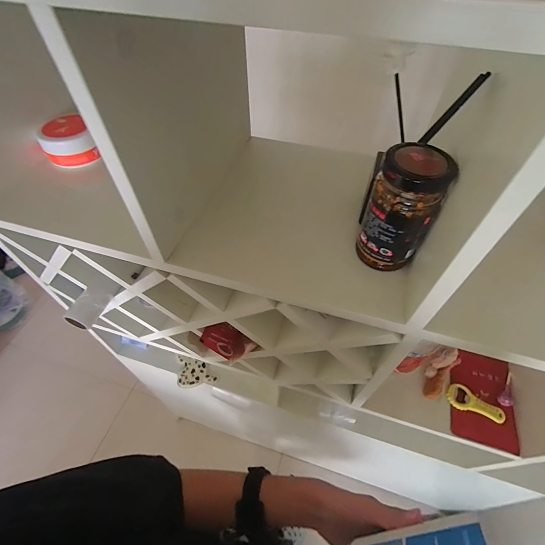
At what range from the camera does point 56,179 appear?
0.527m

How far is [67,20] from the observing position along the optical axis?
0.650 ft

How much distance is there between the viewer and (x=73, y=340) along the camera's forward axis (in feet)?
4.869

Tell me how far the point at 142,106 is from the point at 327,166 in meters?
0.273

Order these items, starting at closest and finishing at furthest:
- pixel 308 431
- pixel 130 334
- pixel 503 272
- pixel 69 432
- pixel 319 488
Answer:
pixel 319 488 < pixel 503 272 < pixel 130 334 < pixel 308 431 < pixel 69 432

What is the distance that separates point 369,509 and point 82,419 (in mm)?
1544

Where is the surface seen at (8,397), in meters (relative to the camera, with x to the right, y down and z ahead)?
(-1.184, 0.558, 1.367)

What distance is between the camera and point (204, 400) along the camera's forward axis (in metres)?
1.098

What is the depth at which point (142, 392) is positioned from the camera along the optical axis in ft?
4.756

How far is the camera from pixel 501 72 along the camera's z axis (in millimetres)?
261

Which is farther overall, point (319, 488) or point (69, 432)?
point (69, 432)

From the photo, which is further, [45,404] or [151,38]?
[45,404]

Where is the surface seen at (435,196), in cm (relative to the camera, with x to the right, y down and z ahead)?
(15.2, -7.1, 28.4)

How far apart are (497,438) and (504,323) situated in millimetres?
237

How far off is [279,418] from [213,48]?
1.039 meters

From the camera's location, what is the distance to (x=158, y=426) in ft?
4.528

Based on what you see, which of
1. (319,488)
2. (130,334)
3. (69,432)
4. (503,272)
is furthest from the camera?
(69,432)

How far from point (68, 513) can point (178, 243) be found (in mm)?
368

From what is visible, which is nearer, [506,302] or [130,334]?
[506,302]

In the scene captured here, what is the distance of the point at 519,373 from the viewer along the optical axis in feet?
1.947

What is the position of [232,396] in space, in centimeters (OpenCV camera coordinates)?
(-10.2, 31.5, 77.6)

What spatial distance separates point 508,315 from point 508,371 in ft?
0.725

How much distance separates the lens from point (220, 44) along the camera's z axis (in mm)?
383
